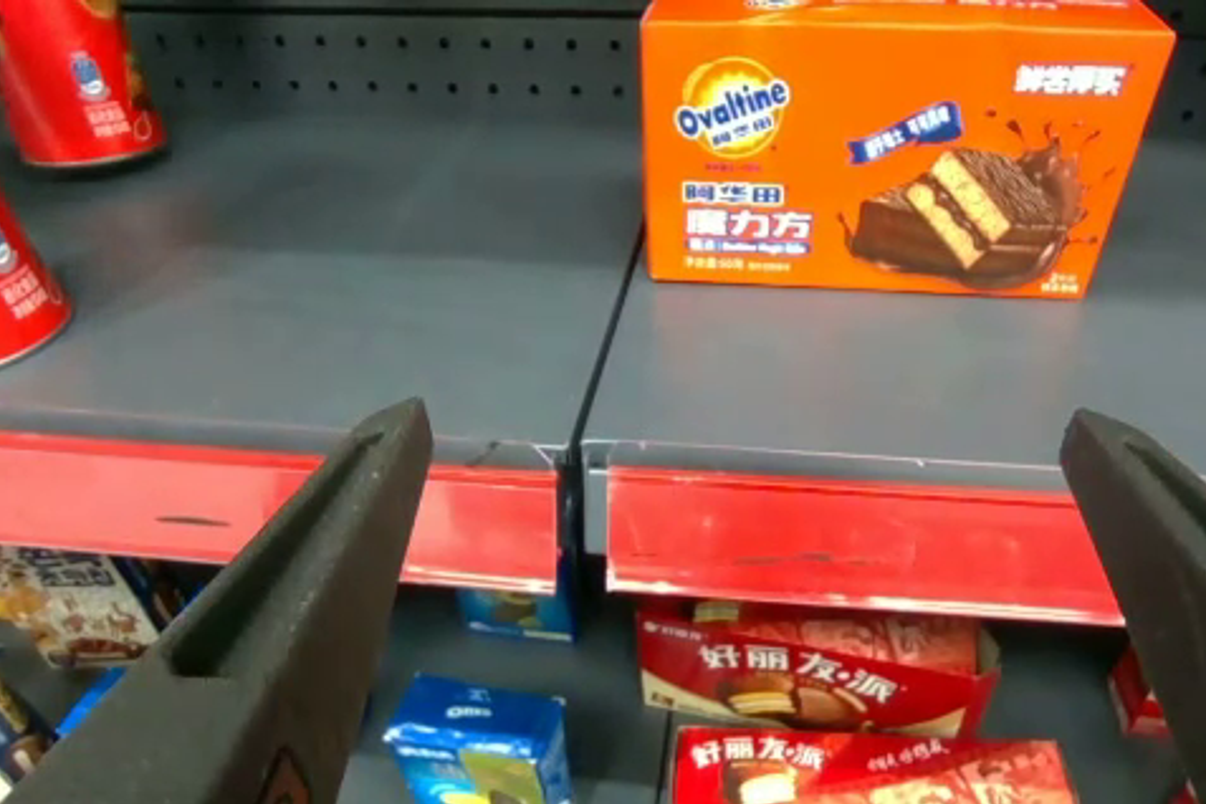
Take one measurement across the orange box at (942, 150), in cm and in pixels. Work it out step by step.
Real span ≈ 16.7 cm
Edges: (643, 150), (1139, 150)
Span in the image = 1139 - 643 = 496 px
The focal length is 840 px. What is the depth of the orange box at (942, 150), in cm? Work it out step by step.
Depth = focal length × real span / span in the image = 840 × 16.7 / 496 = 28.3 cm
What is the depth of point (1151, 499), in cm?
9.9
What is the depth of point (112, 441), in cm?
27.2
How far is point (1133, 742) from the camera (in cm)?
59.0
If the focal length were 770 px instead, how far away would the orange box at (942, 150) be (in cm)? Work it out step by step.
Depth = focal length × real span / span in the image = 770 × 16.7 / 496 = 25.9 cm
